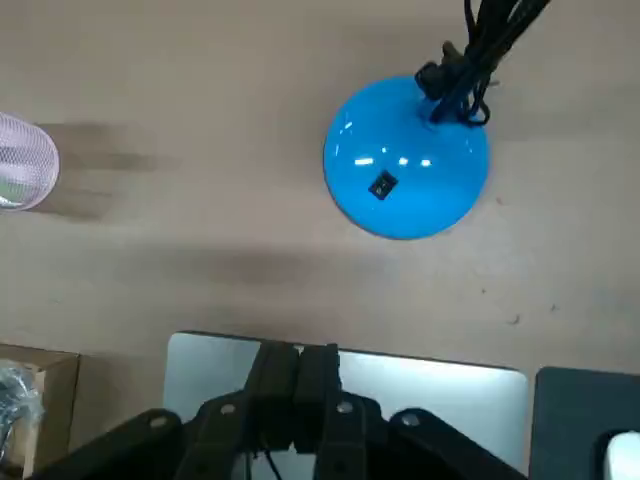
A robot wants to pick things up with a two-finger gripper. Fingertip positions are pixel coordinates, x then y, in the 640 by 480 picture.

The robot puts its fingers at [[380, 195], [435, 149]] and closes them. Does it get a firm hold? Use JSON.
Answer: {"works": false, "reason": "finger_hits_object"}

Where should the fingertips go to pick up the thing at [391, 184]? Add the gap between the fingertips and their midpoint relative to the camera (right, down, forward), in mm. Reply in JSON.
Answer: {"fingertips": [[363, 174], [397, 204]], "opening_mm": 37, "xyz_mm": [48, -45, 322]}

